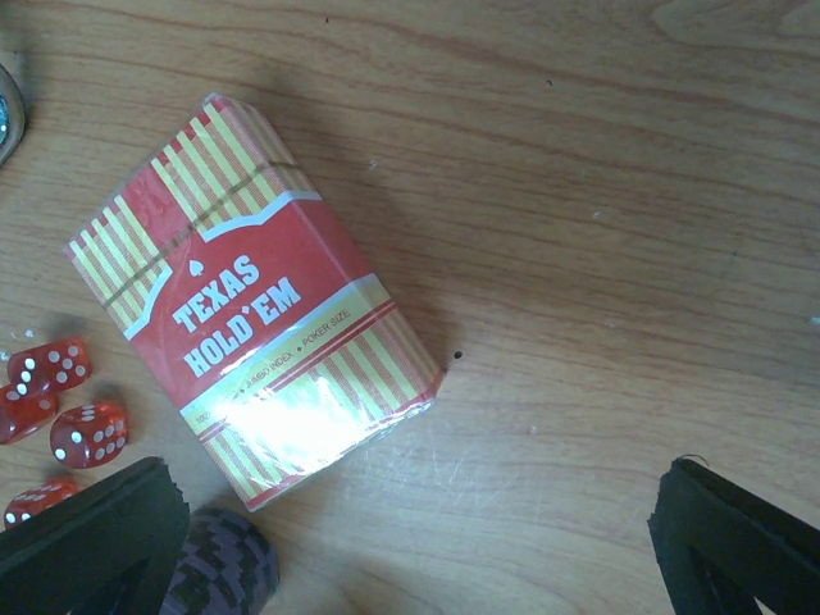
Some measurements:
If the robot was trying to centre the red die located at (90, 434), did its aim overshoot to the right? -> yes
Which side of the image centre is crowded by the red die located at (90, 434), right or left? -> left
